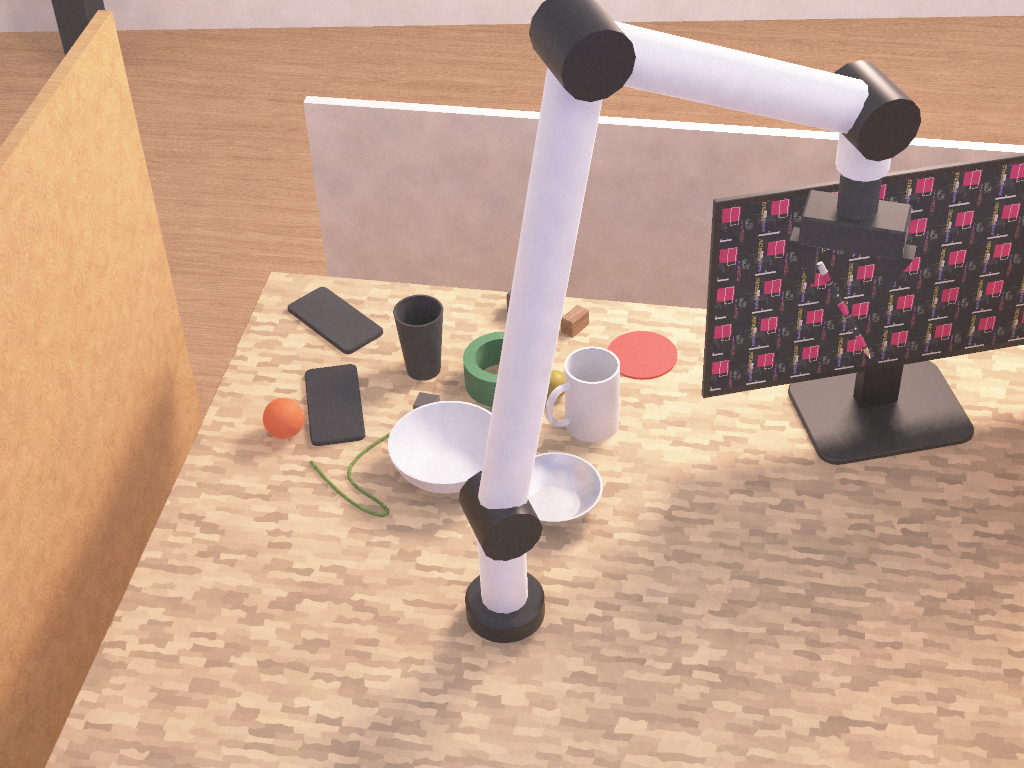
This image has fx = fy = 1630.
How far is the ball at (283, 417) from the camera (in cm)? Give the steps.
True size ≈ 5.6 cm
Edge pixels: (283, 397), (283, 438)
Size in the image = 438 − 397 = 41 px
Distance = focal length × true size / size in the image = 1630 × 5.6 / 41 = 222.6 cm
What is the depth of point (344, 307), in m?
2.44
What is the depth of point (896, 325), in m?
2.14
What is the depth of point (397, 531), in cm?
211.5
